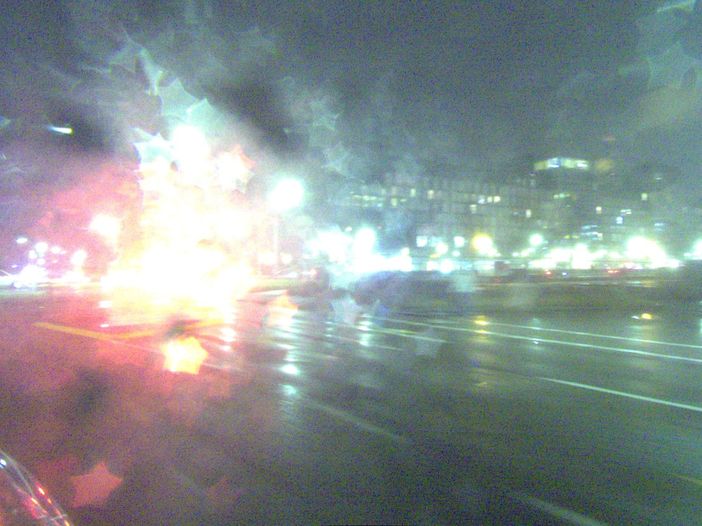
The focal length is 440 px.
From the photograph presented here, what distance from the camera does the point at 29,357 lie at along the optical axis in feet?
25.1

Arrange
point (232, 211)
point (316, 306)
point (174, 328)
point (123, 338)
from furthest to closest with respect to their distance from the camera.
point (316, 306)
point (232, 211)
point (174, 328)
point (123, 338)

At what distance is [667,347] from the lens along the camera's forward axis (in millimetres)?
8306

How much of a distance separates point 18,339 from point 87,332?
1.31 metres

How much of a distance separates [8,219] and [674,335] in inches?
674

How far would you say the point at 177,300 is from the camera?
37.5 ft

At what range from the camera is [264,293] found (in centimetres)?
2992

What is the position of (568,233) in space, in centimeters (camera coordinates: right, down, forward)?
(3234, -428, 6373)

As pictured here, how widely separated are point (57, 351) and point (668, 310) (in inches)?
820

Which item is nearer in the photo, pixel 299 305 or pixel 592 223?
pixel 299 305

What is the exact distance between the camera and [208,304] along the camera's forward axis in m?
13.6

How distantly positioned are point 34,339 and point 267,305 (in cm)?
975

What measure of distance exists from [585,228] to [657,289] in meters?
46.2

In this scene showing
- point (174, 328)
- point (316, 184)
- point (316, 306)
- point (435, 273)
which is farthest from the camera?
point (435, 273)

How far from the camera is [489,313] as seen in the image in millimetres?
15692

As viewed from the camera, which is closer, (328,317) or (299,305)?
(328,317)

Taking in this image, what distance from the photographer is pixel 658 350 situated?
26.3 ft

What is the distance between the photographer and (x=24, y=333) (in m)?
10.4

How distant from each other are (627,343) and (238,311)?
1053cm

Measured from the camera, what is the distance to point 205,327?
1127cm

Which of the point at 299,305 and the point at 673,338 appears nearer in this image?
the point at 673,338

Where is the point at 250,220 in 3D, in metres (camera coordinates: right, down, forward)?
(-6.77, -2.82, 30.09)

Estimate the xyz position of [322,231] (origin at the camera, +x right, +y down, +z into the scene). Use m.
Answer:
(-1.33, -1.43, 20.65)
